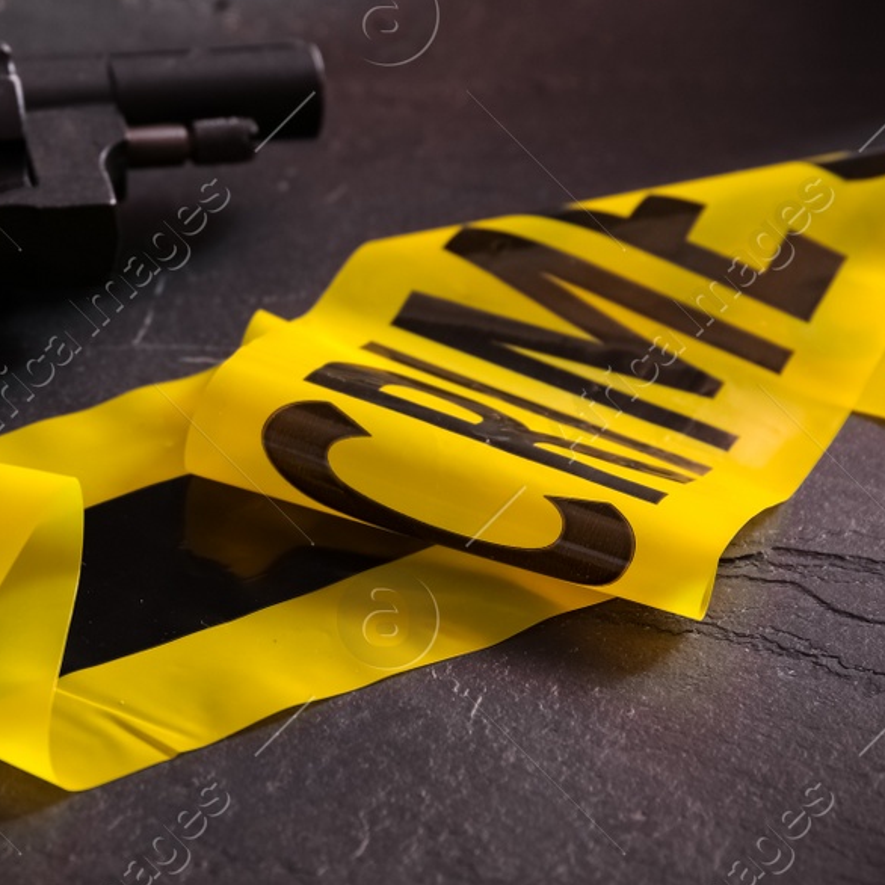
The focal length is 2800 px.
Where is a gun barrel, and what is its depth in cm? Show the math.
Position in the image: (191, 85)
Edge pixels: (20, 79), (319, 91)
Apparent span = √((319 - 20)² + (91 - 79)²) = 299 px
Actual span ≈ 4.6 cm
Depth = focal length · actual span / apparent span = 2800 · 4.6 / 299 = 43.1 cm
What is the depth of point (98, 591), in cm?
37.5
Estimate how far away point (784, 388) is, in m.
0.407
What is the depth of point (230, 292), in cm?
43.3
